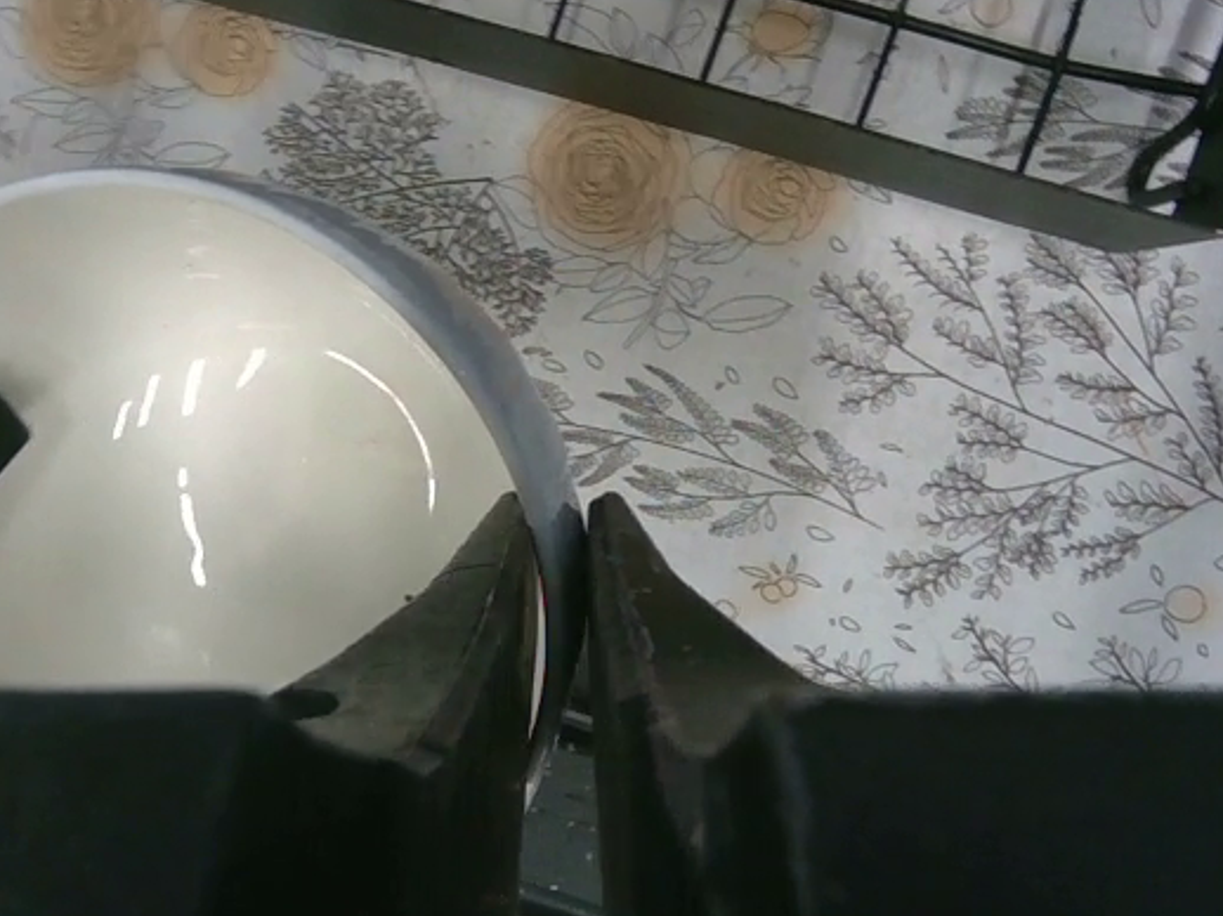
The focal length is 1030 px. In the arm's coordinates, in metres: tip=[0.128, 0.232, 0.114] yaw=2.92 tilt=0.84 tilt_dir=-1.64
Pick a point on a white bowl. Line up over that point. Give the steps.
White bowl: at (260, 468)
Where the gripper would land: (640, 445)
Gap right in the picture ≈ -0.054 m
Gap up in the picture ≈ 0.004 m
Picture right, in the arm's axes = (cos(yaw), sin(yaw)) = (cos(2.92), sin(2.92)) = (-0.976, 0.220)
Picture up, in the arm's axes = (-sin(yaw), cos(yaw)) = (-0.220, -0.976)
Move = gap right · picture right + gap up · picture up = -0.054 · (-0.976, 0.220) + 0.004 · (-0.220, -0.976) = (0.052, -0.016) m
Goal = tip + move = (0.128, 0.232) + (0.052, -0.016) = (0.180, 0.216) m
Length of the move = √(0.052² + (-0.016)²) = 0.054 m
Lined up before the move (within 0.02 m)? 0.054 ≥ 0.02, so no
